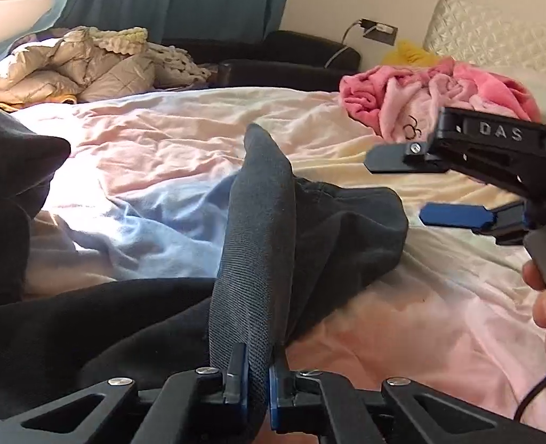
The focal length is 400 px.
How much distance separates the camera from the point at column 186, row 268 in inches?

11.5 inches

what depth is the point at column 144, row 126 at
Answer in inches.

22.2 inches

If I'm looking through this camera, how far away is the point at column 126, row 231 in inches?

12.4 inches

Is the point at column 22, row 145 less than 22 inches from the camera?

yes

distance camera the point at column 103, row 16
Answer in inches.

55.7 inches

